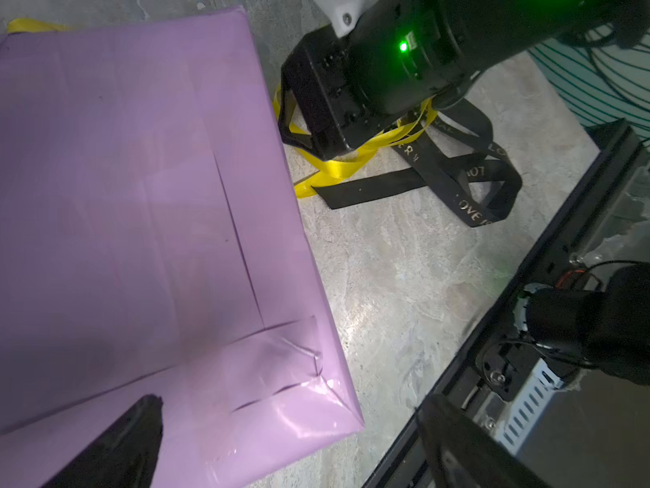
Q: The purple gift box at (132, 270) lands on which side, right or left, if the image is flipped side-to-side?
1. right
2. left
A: 1. right
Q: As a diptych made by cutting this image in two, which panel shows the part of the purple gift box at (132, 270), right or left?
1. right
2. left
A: 2. left
